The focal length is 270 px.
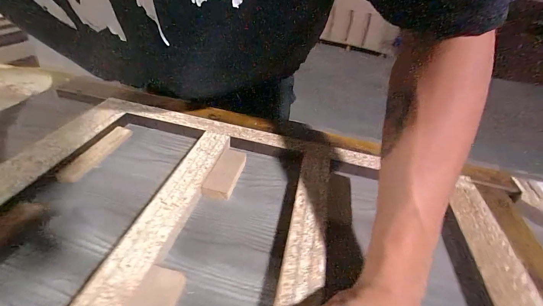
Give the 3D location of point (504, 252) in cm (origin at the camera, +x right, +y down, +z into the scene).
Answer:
(24.1, 10.3, 27.7)

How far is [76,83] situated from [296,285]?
0.514 meters

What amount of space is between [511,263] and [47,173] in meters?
0.502

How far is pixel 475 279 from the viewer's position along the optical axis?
259 millimetres

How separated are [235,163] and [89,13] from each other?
0.717 ft

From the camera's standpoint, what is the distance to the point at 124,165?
35.0cm

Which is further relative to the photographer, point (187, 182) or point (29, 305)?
point (187, 182)

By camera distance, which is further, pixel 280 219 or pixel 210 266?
pixel 280 219

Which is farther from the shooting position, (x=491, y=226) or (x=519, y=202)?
(x=519, y=202)

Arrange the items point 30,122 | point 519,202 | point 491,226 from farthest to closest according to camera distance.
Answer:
point 30,122, point 519,202, point 491,226

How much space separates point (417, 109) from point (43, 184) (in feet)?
1.250

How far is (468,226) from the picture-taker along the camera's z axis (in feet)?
1.004

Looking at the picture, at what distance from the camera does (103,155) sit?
35.1 centimetres

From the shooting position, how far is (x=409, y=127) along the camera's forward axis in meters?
0.223

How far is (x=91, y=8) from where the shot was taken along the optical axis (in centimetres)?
21.4

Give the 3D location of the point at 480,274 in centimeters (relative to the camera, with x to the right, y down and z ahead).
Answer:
(20.4, 11.8, 26.0)

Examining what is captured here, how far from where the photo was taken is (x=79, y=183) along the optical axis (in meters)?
0.308

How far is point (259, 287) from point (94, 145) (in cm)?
28.2

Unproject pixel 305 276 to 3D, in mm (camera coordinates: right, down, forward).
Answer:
(30, 110, 237)

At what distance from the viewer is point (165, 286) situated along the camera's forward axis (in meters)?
0.223

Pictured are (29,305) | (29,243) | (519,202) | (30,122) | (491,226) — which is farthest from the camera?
(30,122)

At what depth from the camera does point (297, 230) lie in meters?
0.276

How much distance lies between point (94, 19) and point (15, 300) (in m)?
0.238
